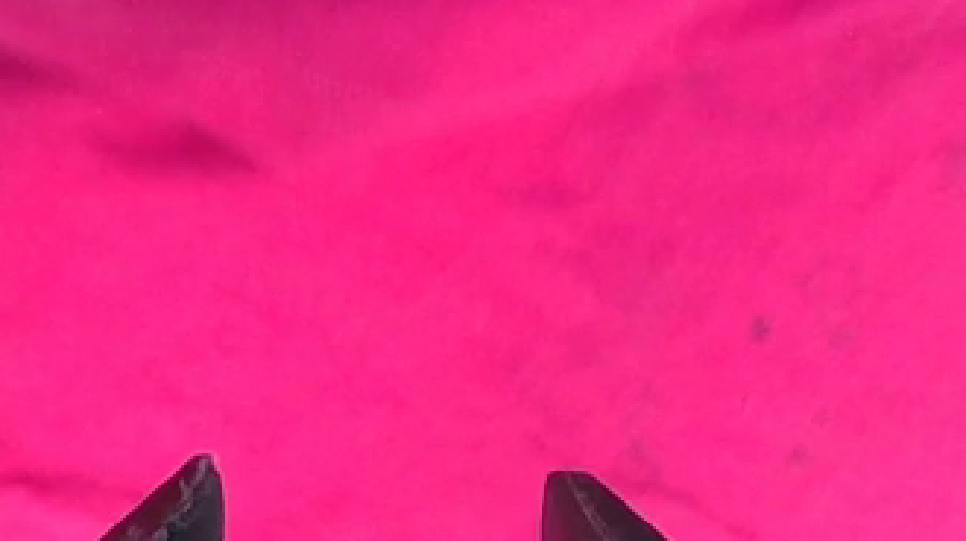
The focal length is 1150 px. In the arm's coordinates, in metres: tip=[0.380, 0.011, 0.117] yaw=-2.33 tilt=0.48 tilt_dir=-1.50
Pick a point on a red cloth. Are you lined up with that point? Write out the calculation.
Red cloth: at (759, 80)
Spot straight below the gripper: (227, 191)
Gap right in the image ≈ 0.122 m
Gap up in the image ≈ 0.012 m
Image right, in the arm's axes = (cos(yaw), sin(yaw)) = (cos(-2.33), sin(-2.33)) = (-0.688, -0.725)
Image up, in the arm's axes = (-sin(yaw), cos(yaw)) = (0.725, -0.688)
Move = gap right · image right + gap up · image up = 0.122 · (-0.688, -0.725) + 0.012 · (0.725, -0.688) = (-0.075, -0.097) m
New position = tip + move = (0.380, 0.011) + (-0.075, -0.097) = (0.305, -0.086) m
Distance to move = √((-0.075)² + (-0.097)²) = 0.123 m
Lined up (within 0.02 m)? 0.123 ≥ 0.02, so no
